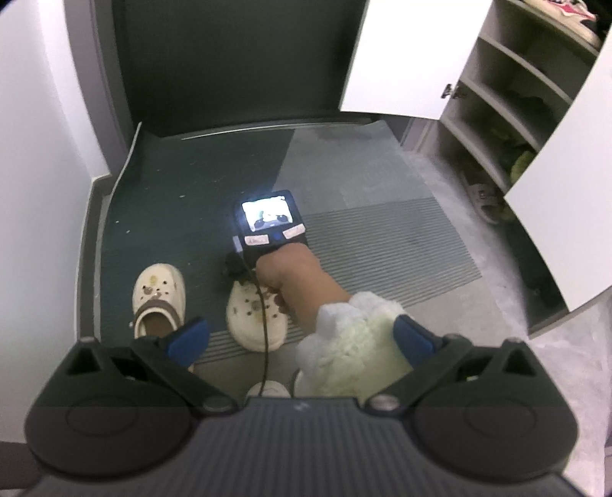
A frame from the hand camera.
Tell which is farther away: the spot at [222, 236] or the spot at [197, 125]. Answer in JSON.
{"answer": "spot at [197, 125]"}
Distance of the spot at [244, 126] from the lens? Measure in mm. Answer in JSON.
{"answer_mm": 873}
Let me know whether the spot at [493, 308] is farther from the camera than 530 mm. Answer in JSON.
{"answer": true}
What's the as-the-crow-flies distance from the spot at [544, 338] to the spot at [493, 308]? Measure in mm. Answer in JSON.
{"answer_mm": 269}
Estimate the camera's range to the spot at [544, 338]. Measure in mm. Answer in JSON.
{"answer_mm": 651}
